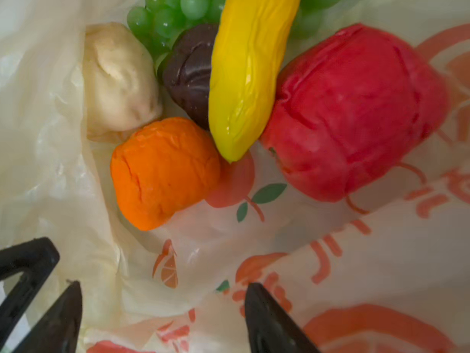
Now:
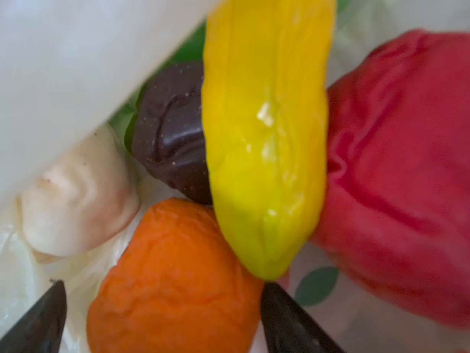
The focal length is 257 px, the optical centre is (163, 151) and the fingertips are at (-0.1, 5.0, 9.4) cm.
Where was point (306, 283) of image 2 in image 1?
[263, 191]
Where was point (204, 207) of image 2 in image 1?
[199, 125]
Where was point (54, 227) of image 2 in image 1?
[108, 107]
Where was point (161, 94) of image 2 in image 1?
[192, 40]
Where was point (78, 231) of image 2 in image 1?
[123, 111]
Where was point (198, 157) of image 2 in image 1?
[205, 84]
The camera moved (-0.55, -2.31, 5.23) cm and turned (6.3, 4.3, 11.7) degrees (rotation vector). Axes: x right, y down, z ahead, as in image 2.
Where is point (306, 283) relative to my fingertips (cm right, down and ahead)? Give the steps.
In image 1: (263, 191)
Lens distortion: small
Corrected for the turn = (263, 191) rotated by (-6.3, -4.3, -11.7) degrees = (252, 200)
Shift in y = 200 - 283 = -83 px
Pixels from centre = 200 - 151 = 49 px
Depth = (focal length × move down - pixels from centre × move ahead) / shift = (257 × (-2.31) - 49 × 5.23) / (-83) = (-593.67 - 256.27) / (-83) = -849.94 / (-83) = 10.2 cm
Right of the camera ≈ 5.7 cm
Down from the camera ≈ 4.9 cm
From the fingertips = (right, down, depth) - fingertips = (5.7, 4.9, 10.2) - (-0.1, 5.0, 9.4) = (5.8, -0.1, 0.8) cm
Between the fingers? no
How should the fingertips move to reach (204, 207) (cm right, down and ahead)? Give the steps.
In image 1: (199, 125)
Lens distortion: small, but non-square pixels can throw off triangulation
Estimated depth ≈ 9.9 cm
Right of the camera ≈ 1.6 cm
Down from the camera ≈ 2.0 cm
From the fingertips = (right, down, depth) - fingertips = (1.6, 2.0, 9.9) - (-0.1, 5.0, 9.4) = (1.7, -3.0, 0.5) cm
Between the fingers? no
